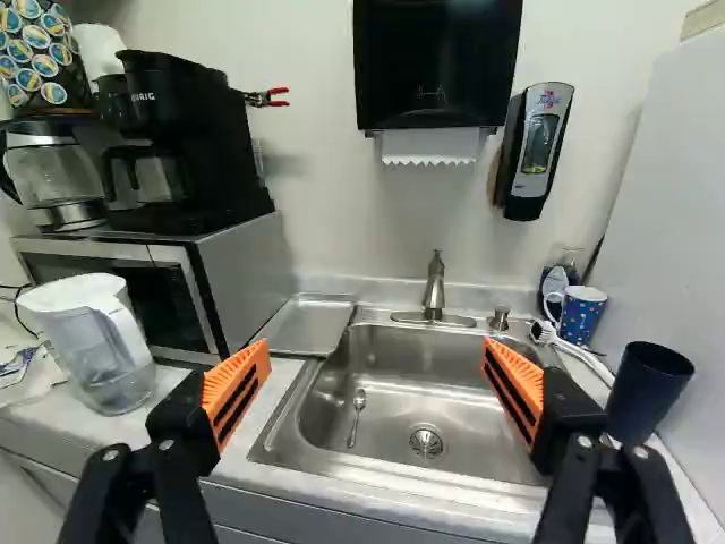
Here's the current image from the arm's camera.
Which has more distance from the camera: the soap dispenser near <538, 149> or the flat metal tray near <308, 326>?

the flat metal tray

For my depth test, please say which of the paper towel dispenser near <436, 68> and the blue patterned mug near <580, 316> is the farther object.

the blue patterned mug

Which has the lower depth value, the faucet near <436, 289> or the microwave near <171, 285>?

the microwave

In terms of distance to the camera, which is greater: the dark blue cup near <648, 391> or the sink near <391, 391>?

the sink

